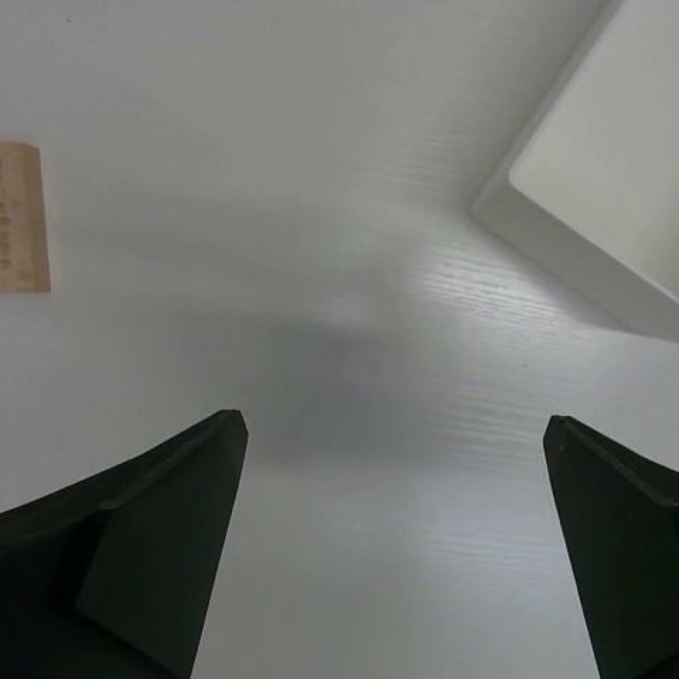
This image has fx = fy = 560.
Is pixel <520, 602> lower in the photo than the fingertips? yes
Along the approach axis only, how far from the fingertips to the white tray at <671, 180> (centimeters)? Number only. 17.5
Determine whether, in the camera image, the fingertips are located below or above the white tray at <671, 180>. below
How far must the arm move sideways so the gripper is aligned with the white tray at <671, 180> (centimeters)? right 14.7
